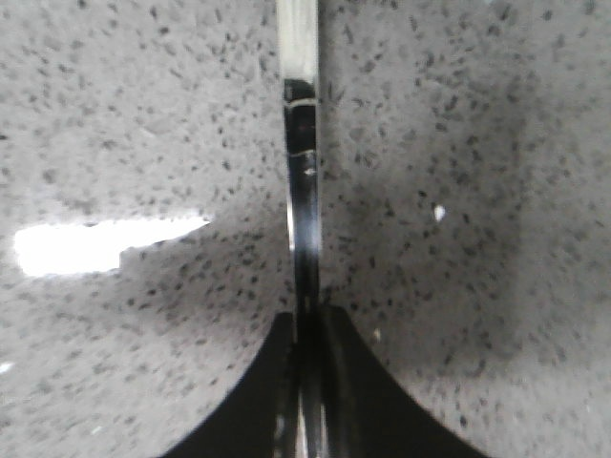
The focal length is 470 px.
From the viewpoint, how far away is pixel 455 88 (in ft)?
0.368

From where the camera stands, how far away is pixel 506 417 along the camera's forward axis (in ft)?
0.444

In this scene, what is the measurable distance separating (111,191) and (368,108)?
0.218ft

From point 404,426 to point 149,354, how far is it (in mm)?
83

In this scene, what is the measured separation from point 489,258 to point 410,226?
2.3 cm

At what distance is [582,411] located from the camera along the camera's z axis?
0.135 m

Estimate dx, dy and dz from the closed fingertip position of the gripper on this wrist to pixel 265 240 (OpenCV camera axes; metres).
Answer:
(-0.012, -0.026, 0.004)

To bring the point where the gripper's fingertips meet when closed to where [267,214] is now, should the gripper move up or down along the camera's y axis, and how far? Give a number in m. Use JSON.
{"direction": "up", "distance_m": 0.033}

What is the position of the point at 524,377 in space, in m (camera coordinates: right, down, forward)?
(0.062, 0.044, 0.132)

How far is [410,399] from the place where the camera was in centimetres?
7.5

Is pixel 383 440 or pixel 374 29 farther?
pixel 374 29

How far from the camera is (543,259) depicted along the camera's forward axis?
0.124 m

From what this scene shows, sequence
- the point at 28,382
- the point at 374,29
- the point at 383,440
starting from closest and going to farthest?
the point at 383,440, the point at 374,29, the point at 28,382

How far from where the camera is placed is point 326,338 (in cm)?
9.8

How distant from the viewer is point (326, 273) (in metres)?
0.123

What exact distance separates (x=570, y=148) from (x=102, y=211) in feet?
0.383

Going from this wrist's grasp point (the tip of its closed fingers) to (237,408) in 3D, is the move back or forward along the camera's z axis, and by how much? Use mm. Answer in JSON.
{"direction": "back", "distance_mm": 43}

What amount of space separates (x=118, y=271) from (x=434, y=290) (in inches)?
3.26

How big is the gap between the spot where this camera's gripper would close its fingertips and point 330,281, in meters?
0.017

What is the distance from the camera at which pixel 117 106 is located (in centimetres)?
11.2

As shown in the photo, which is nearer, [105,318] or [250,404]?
[250,404]

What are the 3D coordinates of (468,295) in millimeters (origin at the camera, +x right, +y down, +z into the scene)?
(44, 21, 126)

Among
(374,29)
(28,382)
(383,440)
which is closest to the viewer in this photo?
(383,440)

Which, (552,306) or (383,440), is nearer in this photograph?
(383,440)

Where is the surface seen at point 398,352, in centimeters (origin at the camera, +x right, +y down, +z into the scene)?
(2.6, 3.7, 12.9)

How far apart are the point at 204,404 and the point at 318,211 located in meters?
0.064

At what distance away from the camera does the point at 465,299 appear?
0.126 meters
